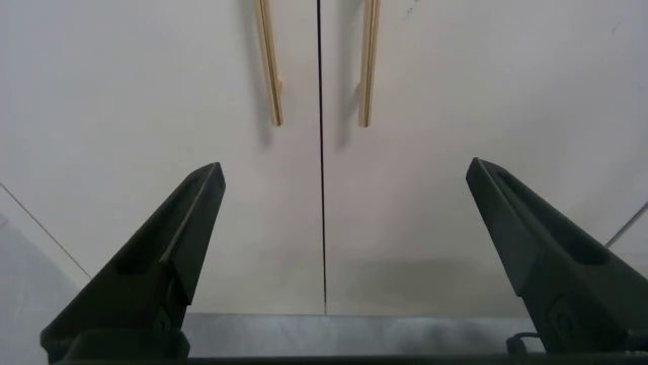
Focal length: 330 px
**Question:** how much deeper in the frame is the spot at (453, 308) than the spot at (507, 92)
In millimetres, please. Roughly is fine. Digits only.
**Answer:** 305

**Question:** how much deeper in the frame is the spot at (428, 199) than the spot at (362, 30)
In millimetres, please. Roughly is fine. Digits only.
**Answer:** 133

**Question:** how much deeper in the frame is the spot at (399, 323) than the spot at (490, 116)
In millimetres, please. Roughly is fine. Digits only.
**Answer:** 414

